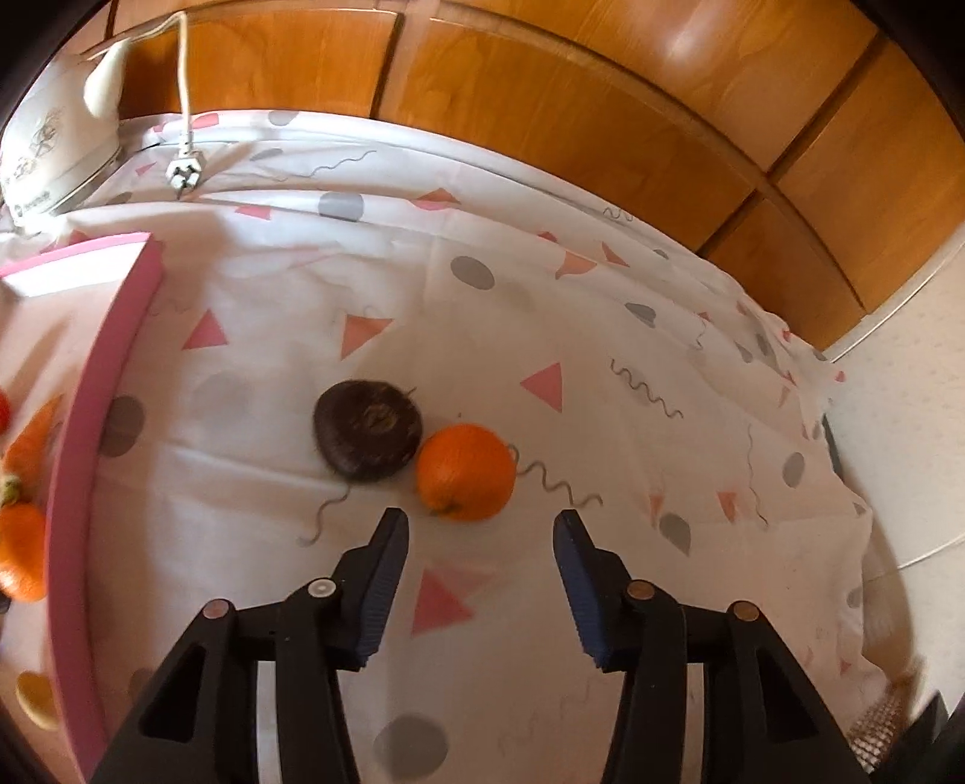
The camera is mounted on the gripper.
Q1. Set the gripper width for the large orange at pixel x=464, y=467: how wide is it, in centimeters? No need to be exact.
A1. 4cm

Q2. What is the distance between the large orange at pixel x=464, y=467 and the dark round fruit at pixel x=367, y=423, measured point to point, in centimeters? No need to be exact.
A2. 4cm

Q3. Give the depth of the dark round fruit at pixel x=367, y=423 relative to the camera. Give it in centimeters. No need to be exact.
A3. 14cm

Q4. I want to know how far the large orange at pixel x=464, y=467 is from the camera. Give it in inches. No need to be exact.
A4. 5in

